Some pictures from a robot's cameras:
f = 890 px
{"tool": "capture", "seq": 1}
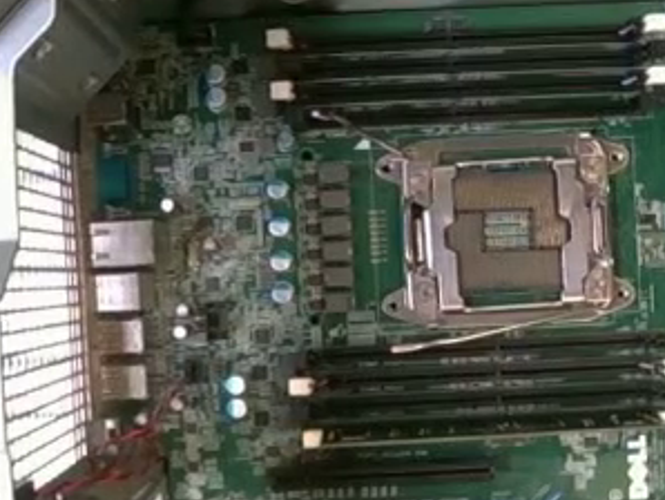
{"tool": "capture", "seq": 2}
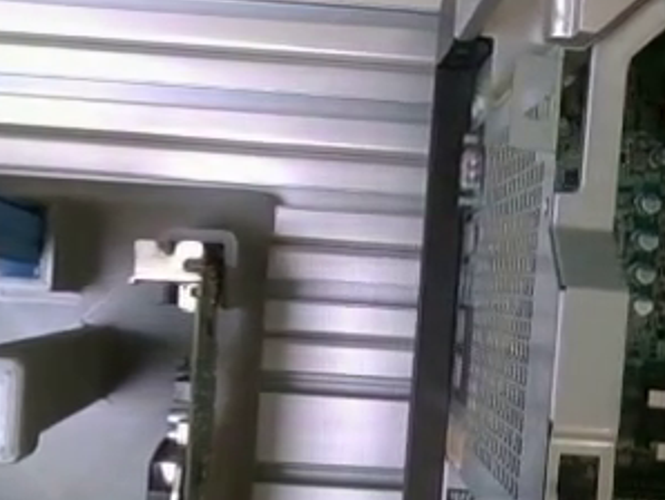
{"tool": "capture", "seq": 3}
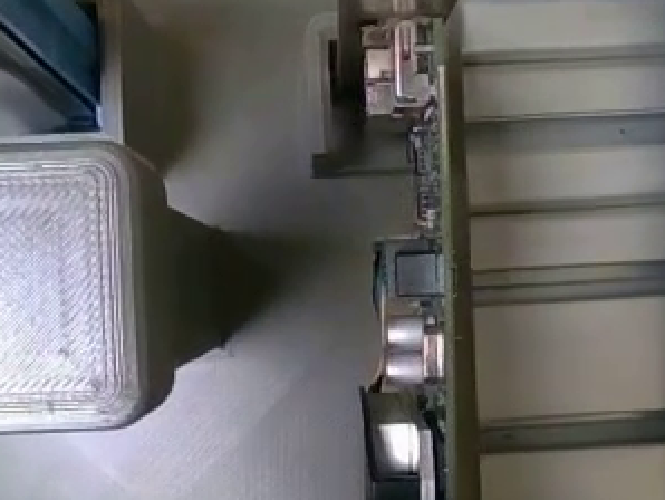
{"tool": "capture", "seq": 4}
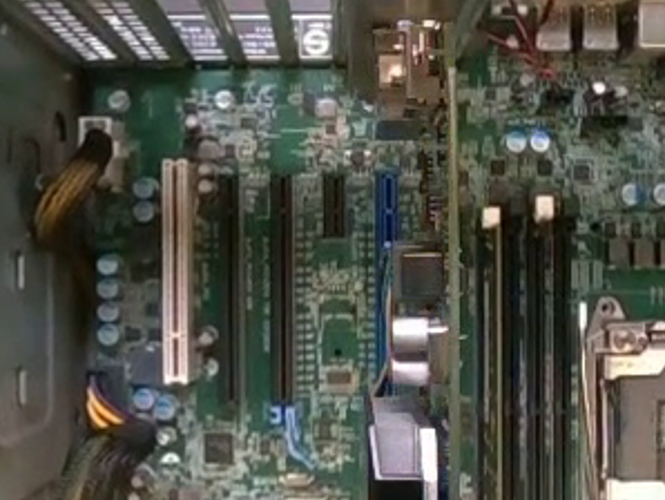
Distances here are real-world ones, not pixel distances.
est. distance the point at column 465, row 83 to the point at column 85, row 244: 16.0 cm.
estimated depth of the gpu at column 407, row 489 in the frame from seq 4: 14.0 cm.
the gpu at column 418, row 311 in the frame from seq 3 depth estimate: 15.5 cm.
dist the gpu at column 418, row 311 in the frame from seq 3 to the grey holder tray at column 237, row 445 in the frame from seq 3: 8.8 cm.
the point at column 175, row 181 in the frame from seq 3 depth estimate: 22.6 cm.
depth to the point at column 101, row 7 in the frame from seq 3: 18.9 cm.
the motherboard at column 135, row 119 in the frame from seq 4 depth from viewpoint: 35.0 cm.
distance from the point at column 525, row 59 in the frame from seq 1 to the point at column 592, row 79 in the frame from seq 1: 2.8 cm.
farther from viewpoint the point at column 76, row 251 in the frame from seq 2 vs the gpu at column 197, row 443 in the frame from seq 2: The point at column 76, row 251 in the frame from seq 2.
